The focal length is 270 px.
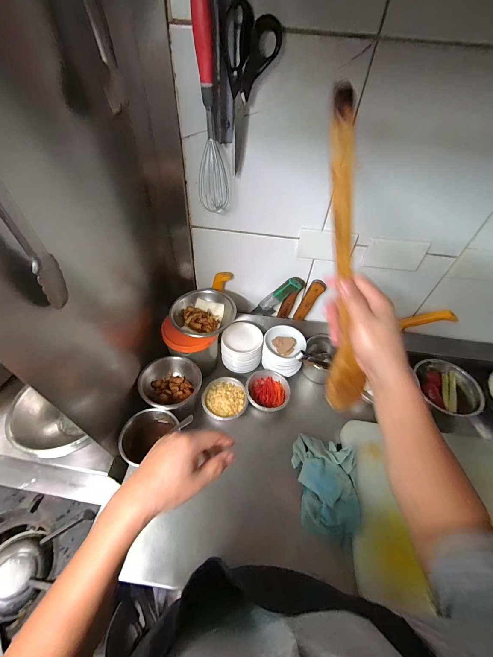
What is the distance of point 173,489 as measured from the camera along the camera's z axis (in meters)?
0.303

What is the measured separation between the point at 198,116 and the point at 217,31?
10.9 cm

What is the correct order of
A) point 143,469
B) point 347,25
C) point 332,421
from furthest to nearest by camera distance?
point 332,421 → point 347,25 → point 143,469

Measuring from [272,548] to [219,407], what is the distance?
297mm

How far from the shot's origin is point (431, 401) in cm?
69.1

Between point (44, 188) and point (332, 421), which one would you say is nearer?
point (44, 188)

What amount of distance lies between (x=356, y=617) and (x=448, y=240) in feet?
2.213

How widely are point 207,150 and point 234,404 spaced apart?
533 mm

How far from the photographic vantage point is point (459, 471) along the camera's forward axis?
0.323m

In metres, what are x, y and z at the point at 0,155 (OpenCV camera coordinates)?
(-0.393, -0.272, 0.430)

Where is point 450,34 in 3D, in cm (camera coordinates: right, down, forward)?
(35.5, -51.0, 49.5)

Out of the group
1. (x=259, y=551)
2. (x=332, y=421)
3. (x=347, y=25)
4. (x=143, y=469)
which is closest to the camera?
(x=143, y=469)

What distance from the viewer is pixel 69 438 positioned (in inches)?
21.59

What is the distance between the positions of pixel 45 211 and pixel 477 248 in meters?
0.884

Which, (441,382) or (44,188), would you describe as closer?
(44,188)

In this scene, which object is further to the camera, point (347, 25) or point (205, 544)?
point (205, 544)

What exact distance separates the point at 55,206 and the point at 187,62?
344 millimetres

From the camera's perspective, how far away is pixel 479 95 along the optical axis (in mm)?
496

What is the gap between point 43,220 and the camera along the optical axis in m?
0.514

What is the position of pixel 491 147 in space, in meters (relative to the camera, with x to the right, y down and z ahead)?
(0.437, -0.320, 0.496)

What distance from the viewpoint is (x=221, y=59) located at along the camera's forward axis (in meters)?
0.401

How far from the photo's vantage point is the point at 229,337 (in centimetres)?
70.9

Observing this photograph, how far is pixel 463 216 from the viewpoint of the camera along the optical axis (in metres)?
0.563
